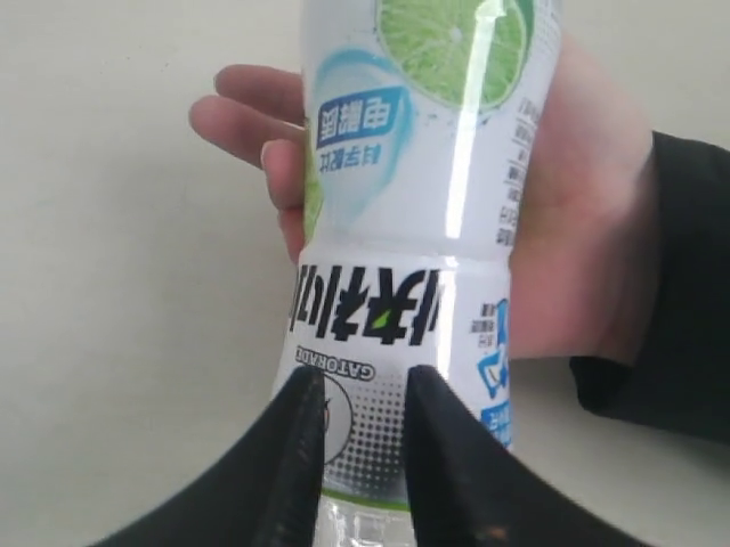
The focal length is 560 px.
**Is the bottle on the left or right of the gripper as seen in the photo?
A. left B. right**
B. right

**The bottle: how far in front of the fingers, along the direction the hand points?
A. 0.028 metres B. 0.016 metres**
B. 0.016 metres

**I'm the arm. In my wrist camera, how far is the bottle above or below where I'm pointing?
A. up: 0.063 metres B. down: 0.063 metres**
A. up: 0.063 metres

